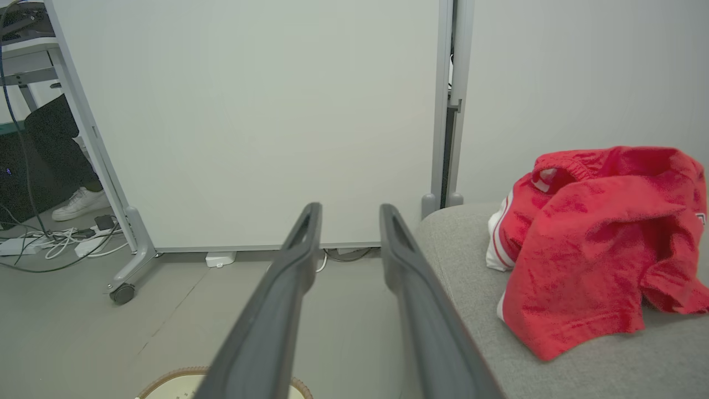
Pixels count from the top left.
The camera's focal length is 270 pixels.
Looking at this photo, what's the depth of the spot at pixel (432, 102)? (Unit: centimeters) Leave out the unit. 68.6
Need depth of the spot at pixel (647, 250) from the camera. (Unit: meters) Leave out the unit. 0.215
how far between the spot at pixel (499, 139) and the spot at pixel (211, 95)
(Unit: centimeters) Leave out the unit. 77.0
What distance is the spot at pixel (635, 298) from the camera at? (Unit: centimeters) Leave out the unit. 21.2
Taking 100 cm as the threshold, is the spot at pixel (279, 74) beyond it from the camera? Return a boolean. false
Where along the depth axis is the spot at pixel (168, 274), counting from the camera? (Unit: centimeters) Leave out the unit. 92.3
